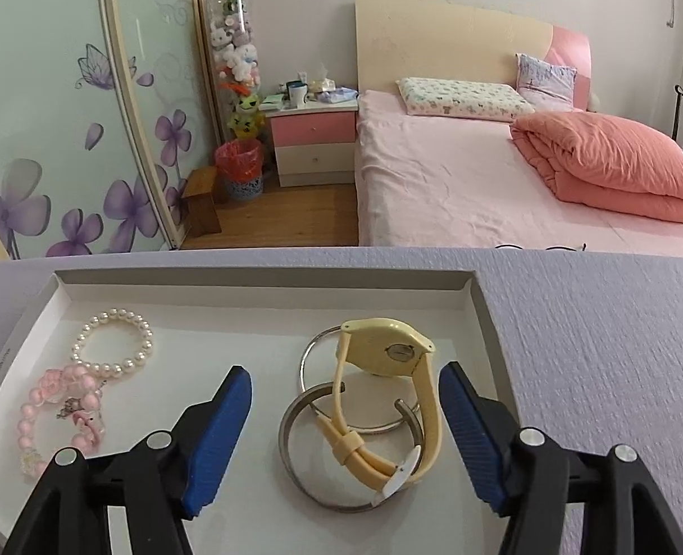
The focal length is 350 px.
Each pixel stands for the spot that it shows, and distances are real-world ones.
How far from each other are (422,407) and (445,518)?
0.182 feet

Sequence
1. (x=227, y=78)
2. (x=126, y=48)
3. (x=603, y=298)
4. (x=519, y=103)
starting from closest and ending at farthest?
(x=603, y=298), (x=126, y=48), (x=519, y=103), (x=227, y=78)

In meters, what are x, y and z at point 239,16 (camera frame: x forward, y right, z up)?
(1.363, -0.532, 1.359)

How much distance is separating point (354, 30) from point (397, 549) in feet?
6.861

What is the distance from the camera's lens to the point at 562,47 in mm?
1428

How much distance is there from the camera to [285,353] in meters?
0.196

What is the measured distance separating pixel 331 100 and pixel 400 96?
37.4 cm

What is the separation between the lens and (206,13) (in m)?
1.399

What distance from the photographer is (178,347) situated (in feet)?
0.658

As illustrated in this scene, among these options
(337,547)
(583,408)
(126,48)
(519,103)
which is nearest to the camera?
(337,547)

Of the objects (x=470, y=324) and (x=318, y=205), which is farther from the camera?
(x=318, y=205)

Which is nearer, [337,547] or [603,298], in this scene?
[337,547]

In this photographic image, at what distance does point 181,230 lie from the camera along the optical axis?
1.572 metres

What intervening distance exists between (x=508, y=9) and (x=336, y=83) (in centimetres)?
116.0

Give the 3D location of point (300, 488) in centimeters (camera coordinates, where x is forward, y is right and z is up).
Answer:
(13.6, -1.9, -9.6)

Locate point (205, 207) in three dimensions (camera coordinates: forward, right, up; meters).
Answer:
(1.519, -0.640, 0.330)

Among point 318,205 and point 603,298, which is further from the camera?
point 318,205

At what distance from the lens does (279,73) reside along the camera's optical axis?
1751 millimetres

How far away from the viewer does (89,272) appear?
221 mm

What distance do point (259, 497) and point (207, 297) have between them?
133 millimetres

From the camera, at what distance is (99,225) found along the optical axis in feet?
3.283

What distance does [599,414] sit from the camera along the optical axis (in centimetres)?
14.9

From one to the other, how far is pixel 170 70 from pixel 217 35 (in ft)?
1.088
